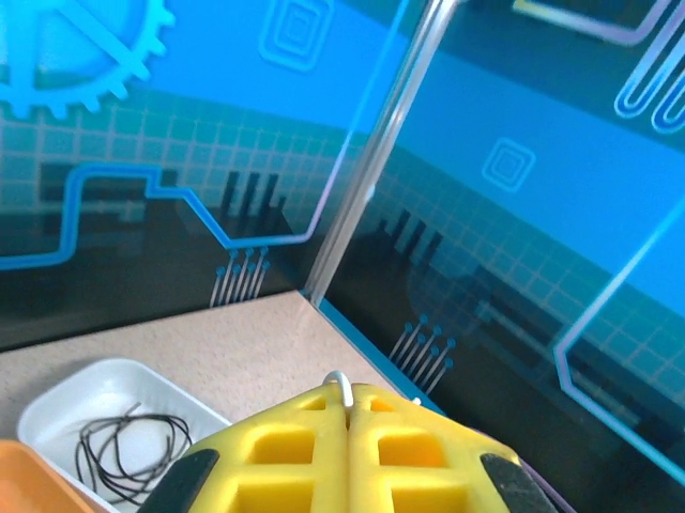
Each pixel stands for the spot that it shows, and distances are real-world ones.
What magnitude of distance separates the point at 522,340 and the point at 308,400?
2.426 ft

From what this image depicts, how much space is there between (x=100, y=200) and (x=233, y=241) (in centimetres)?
25.6

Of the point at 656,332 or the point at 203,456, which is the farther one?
the point at 656,332

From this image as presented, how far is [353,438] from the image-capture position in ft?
0.224

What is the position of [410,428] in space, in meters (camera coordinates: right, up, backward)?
(0.012, -0.030, -0.071)

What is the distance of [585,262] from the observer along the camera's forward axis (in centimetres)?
65.6

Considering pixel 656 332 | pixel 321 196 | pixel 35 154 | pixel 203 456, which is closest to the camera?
pixel 203 456

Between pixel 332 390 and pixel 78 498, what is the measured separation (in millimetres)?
473

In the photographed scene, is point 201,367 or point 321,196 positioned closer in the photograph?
point 201,367

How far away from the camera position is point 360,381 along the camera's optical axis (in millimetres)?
823

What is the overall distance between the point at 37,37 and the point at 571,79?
0.704 metres

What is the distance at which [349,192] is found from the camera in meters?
0.923

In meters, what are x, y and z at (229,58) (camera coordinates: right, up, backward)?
(-0.156, 0.274, -0.572)

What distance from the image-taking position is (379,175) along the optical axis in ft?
2.938

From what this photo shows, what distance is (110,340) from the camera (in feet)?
2.201

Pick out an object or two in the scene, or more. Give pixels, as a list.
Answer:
- thin white wire (340, 381)

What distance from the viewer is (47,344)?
24.46 inches

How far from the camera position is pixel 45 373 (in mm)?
581
